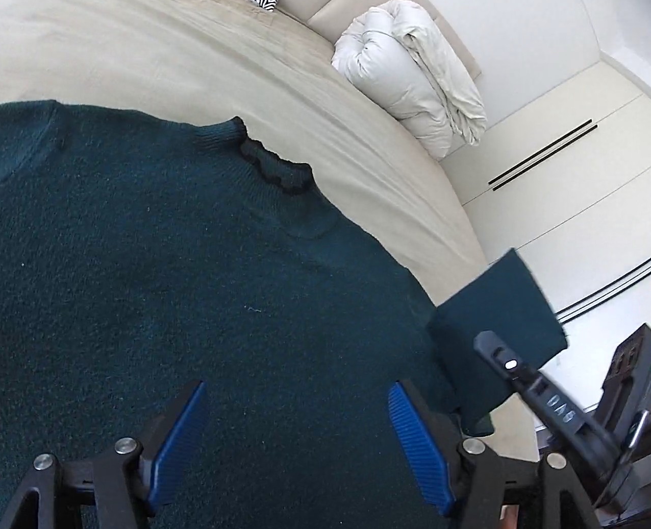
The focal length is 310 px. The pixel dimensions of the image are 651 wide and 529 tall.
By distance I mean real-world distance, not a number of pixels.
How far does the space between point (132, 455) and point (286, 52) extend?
33.72 inches

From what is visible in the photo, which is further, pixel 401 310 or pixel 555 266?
pixel 555 266

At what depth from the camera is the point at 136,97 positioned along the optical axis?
0.21 metres

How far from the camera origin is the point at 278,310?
204 mm

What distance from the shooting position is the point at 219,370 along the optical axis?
0.493ft

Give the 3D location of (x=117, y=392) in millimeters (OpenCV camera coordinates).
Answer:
(-90, 54, 106)

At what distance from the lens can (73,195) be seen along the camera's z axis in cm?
12.9

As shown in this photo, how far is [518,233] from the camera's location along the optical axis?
5.334 feet

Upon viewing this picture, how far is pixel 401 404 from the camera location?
0.321ft

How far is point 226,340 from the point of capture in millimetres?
163

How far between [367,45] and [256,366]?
1.20 meters

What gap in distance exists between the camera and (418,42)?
0.86 metres

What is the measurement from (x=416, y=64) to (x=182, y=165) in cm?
108.5

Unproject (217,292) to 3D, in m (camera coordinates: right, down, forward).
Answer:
(-0.063, 0.016, 0.174)

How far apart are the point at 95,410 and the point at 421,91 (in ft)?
4.07

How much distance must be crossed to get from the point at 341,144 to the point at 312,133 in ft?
0.26

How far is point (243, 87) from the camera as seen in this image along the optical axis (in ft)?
1.19

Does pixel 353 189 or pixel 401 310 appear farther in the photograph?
pixel 353 189

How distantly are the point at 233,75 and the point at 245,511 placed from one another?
0.47 metres

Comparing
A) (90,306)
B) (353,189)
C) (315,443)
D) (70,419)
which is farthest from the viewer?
(353,189)

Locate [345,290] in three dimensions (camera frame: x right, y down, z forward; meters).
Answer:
(0.017, 0.023, 0.273)

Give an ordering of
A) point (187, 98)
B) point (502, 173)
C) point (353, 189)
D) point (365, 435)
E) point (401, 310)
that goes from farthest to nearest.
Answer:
point (502, 173), point (353, 189), point (401, 310), point (187, 98), point (365, 435)

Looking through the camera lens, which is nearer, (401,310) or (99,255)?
(99,255)
